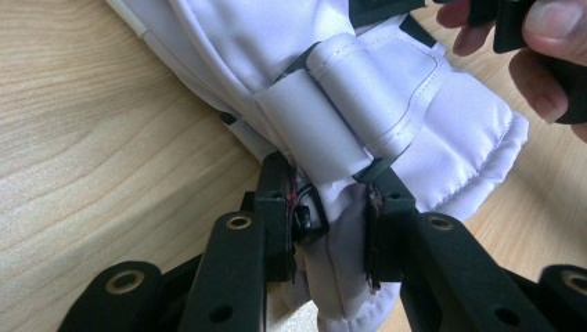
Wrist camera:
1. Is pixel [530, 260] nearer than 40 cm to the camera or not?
yes
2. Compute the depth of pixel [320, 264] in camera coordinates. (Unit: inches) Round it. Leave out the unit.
3
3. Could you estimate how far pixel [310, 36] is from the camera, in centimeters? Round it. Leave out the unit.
9
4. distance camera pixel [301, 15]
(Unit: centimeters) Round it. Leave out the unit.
9
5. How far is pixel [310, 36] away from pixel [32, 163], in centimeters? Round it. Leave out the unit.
9
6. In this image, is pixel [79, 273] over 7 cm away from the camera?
yes
